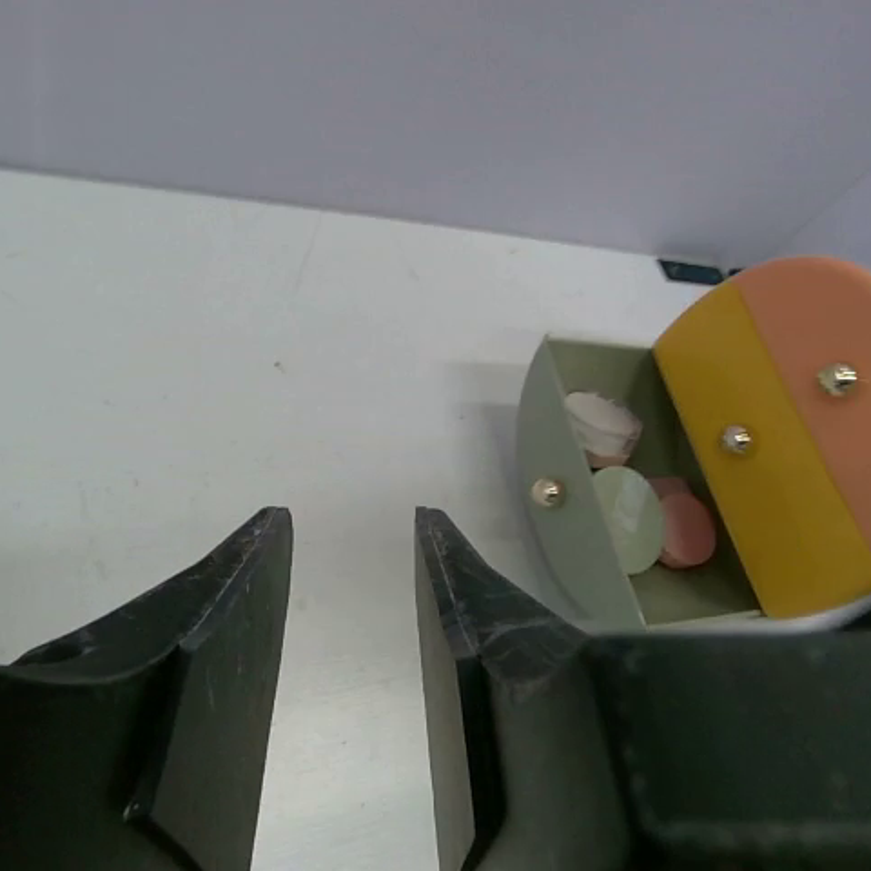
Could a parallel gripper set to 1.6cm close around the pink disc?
nope
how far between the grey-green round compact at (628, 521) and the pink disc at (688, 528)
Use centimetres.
4.4cm or so.
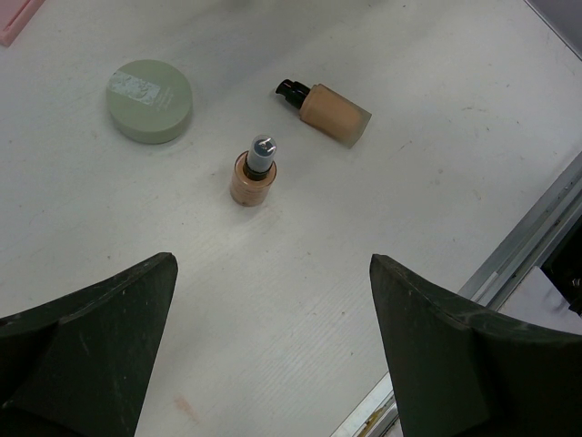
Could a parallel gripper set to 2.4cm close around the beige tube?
nope
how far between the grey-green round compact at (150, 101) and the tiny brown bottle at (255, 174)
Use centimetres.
12.7cm or so.
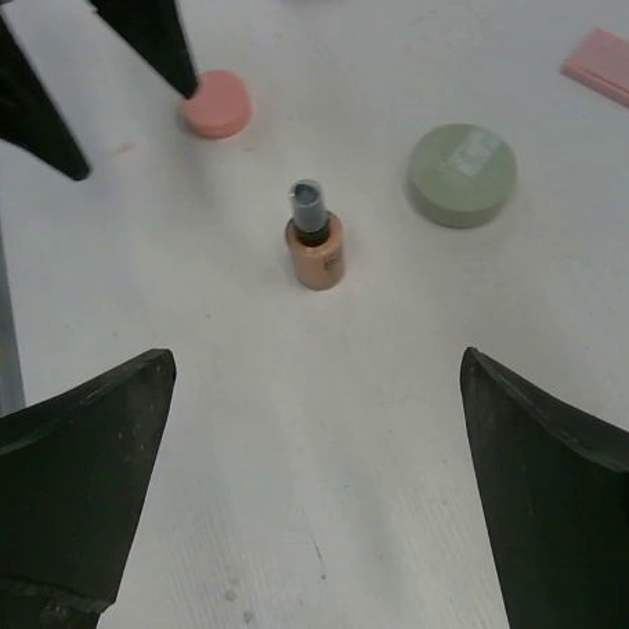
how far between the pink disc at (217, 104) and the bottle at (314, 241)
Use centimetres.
17.8cm or so.
